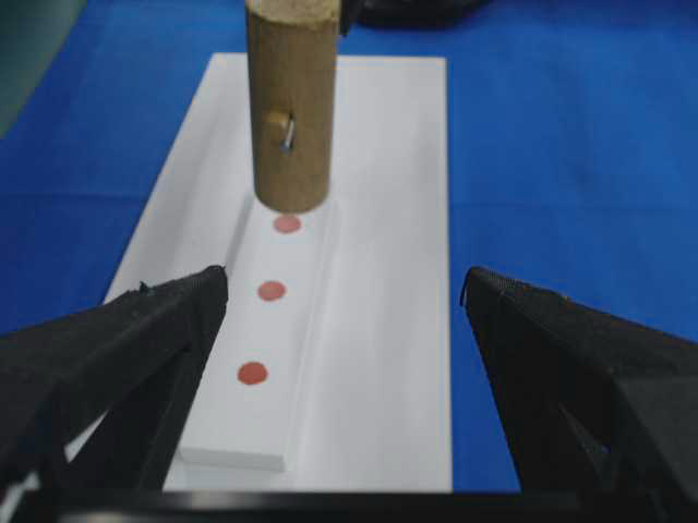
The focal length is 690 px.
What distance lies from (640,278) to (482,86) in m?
0.240

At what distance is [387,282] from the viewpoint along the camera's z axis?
453 mm

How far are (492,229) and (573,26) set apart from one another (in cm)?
30.7

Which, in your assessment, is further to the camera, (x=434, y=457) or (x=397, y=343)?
(x=397, y=343)

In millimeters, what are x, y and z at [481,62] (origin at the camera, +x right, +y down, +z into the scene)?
(133, -180, 642)

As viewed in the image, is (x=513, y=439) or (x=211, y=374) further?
(x=211, y=374)

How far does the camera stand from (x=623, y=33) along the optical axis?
2.202 feet

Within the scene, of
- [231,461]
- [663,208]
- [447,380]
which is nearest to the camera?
[231,461]

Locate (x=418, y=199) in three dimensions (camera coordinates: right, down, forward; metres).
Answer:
(0.059, -0.042, 0.508)

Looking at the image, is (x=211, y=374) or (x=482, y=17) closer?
(x=211, y=374)

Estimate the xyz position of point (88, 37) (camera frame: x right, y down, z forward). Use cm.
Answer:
(-24.9, -22.0, 69.2)

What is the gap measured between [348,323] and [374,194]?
0.122 metres

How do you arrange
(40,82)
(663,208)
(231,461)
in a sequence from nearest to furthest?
(231,461) → (663,208) → (40,82)

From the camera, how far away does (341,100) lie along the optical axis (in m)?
0.598

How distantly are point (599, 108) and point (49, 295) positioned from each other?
459 millimetres

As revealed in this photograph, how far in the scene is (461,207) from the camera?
0.508m

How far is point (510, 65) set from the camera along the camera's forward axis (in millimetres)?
637

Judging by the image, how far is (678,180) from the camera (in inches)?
20.59

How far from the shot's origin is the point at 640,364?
0.097 metres

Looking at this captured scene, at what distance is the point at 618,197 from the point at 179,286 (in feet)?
1.450

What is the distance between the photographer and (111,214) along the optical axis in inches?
20.20

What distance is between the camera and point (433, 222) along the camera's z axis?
0.491 m

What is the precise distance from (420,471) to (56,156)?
1.275 ft
